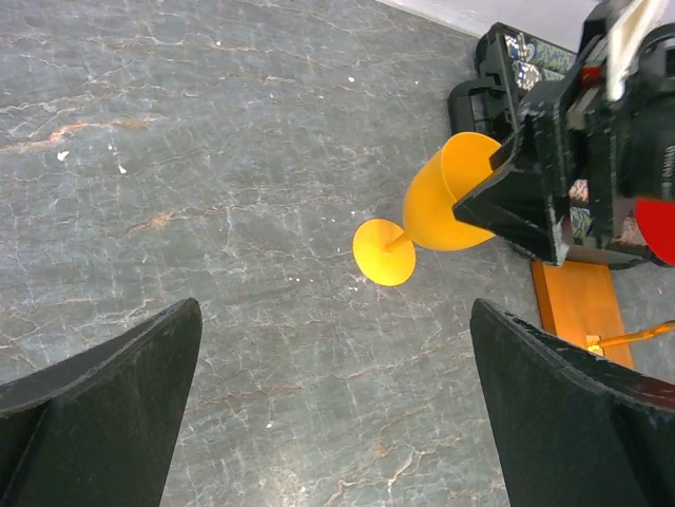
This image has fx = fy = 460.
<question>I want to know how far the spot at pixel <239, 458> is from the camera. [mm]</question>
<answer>363</answer>
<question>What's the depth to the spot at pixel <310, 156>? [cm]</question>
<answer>48.9</answer>
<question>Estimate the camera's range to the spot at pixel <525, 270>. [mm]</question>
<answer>557</answer>
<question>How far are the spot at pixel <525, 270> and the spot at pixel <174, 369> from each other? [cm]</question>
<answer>51.4</answer>
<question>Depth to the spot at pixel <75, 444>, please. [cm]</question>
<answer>7.8</answer>
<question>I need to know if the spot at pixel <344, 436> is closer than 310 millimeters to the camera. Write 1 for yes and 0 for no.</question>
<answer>0</answer>
